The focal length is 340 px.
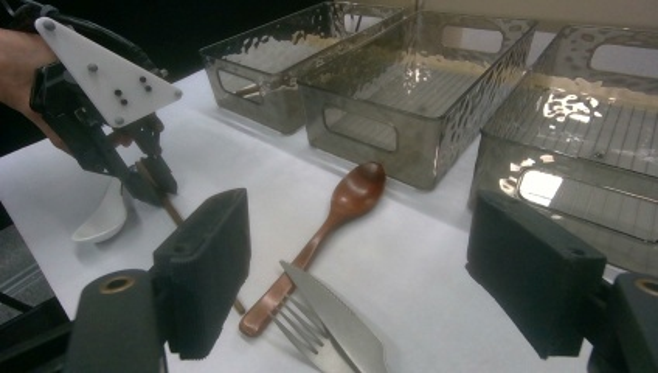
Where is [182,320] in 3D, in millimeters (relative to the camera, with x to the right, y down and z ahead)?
(-29, 26, 66)

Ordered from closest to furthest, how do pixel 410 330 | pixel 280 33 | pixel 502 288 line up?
pixel 502 288, pixel 410 330, pixel 280 33

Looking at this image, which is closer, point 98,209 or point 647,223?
point 647,223

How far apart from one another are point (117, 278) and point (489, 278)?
9.0cm

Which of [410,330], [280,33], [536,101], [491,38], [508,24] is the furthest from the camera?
[280,33]

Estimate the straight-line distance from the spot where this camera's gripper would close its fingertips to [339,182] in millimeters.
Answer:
218

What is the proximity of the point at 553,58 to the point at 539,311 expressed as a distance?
15.67 inches

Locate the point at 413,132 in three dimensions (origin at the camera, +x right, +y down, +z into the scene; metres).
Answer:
(0.069, -0.043, 0.273)

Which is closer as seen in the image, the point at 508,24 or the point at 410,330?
the point at 410,330

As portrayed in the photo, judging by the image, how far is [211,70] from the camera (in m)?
0.430

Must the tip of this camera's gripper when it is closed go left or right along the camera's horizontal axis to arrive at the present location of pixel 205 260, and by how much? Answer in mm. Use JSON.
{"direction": "left", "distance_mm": 33}

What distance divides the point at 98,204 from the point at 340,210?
254 millimetres

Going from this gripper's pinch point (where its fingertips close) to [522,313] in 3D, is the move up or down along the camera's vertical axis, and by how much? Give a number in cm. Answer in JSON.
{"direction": "down", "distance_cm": 2.4}

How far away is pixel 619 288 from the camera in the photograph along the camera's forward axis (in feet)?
0.209

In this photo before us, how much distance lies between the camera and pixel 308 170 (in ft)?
1.146

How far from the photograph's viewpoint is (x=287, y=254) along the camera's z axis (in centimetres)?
27.2

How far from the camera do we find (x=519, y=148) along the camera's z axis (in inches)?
8.80

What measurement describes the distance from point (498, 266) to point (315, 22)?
55.9cm

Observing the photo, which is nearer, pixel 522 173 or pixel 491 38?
pixel 522 173

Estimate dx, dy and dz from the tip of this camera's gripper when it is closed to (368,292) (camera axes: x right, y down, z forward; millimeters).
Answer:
(20, 69, 127)

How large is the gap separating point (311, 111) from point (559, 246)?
0.291 meters

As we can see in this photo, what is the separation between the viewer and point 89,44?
0.761 feet

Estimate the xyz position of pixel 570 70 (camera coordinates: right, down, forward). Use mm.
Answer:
(284, -136, 393)

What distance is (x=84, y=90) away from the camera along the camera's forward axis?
236 mm

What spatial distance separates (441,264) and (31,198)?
0.426 m

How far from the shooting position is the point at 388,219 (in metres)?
0.287

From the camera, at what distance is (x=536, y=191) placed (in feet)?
0.937
